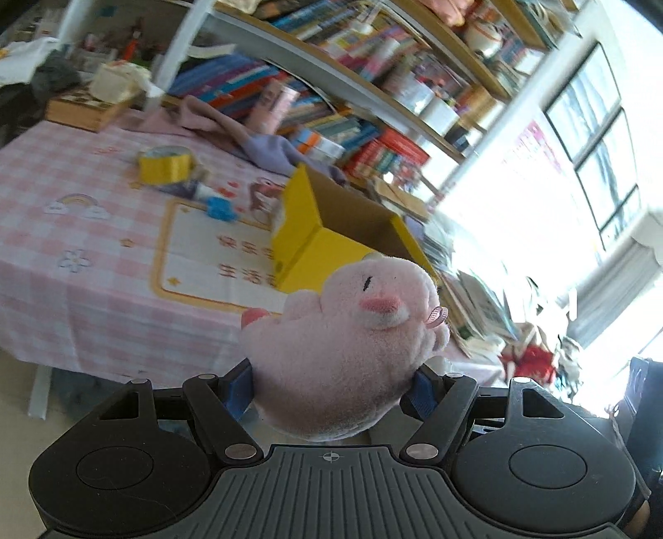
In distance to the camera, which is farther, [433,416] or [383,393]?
[383,393]

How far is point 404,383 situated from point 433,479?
0.217 ft

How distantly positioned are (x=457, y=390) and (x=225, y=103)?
0.893 m

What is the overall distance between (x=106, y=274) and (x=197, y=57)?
643 mm

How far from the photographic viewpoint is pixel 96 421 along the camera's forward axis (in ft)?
0.193

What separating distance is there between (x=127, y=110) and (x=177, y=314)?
606 millimetres

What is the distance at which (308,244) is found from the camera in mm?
395

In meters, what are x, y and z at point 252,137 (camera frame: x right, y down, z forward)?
(-0.191, -0.354, 0.659)

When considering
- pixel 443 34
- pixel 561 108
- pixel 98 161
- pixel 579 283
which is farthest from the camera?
pixel 579 283

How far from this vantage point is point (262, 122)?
0.714 meters

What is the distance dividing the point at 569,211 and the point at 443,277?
1778 mm

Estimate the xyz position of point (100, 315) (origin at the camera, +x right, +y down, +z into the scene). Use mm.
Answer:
(-255, 32, 268)

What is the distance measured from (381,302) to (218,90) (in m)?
0.853

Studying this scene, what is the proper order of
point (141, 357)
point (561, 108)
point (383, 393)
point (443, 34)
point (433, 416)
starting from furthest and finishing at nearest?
point (561, 108), point (443, 34), point (141, 357), point (383, 393), point (433, 416)

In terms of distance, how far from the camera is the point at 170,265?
0.344 metres

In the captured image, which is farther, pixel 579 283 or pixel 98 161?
pixel 579 283

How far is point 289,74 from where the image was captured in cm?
71.3

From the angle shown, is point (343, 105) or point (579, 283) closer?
point (343, 105)

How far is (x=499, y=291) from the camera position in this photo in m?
1.637

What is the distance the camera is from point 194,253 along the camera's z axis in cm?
38.3

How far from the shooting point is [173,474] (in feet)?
0.157

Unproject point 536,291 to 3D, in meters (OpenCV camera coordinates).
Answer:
(1.595, 0.039, 2.054)

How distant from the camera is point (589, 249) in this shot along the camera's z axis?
85.47 inches
